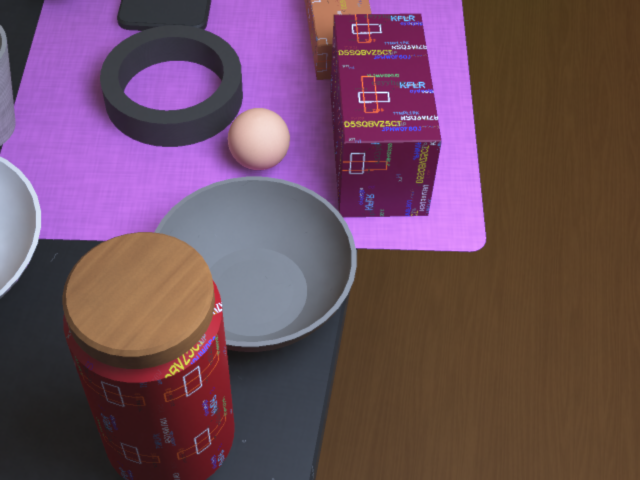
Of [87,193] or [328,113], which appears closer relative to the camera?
[87,193]

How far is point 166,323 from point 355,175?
0.228m

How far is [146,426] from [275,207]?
0.671 feet

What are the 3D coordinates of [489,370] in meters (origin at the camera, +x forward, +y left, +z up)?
(1.333, -0.230, -0.177)

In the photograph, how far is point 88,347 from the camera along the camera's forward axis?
43.1cm

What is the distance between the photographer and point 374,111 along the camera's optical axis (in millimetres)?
619

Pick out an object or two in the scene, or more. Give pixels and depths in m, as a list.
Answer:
- box (383,116): 0.617 m
- jar (151,356): 0.428 m

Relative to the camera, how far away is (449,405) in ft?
4.264

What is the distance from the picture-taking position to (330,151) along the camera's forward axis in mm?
700

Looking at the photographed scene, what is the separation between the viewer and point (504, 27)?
175.2 cm

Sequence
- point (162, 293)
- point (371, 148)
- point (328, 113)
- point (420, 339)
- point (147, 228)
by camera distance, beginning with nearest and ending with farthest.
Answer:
point (162, 293), point (371, 148), point (147, 228), point (328, 113), point (420, 339)

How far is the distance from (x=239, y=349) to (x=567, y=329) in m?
0.906

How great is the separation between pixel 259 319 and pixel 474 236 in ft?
0.517

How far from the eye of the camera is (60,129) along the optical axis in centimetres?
70.6

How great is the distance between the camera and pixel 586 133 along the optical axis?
160.1cm

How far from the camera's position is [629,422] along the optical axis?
1291 millimetres

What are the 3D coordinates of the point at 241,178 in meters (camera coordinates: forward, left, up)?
(0.628, 0.050, 0.039)

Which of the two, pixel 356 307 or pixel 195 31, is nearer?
pixel 195 31
